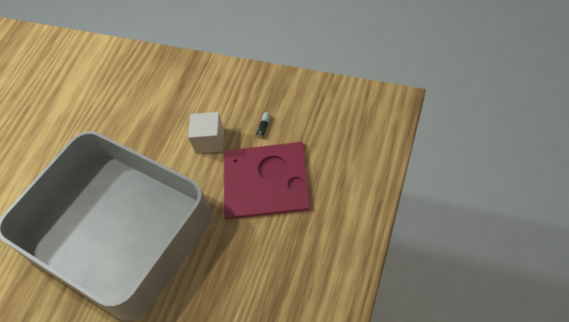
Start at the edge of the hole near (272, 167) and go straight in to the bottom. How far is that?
0.7 cm

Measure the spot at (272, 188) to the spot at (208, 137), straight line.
14.4 cm

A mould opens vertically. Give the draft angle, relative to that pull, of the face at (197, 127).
90 deg

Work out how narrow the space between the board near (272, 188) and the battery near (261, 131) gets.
2.0 cm

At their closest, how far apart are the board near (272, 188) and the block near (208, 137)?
0.6 cm

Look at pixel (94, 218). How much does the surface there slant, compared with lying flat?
0 deg

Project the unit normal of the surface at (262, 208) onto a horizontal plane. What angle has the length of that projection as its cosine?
89 deg

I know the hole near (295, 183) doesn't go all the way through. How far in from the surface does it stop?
0.5 cm

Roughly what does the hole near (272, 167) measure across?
5.0 cm

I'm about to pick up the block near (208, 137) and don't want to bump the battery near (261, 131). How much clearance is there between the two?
6.0 cm

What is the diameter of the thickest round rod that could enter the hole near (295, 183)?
2.7 cm

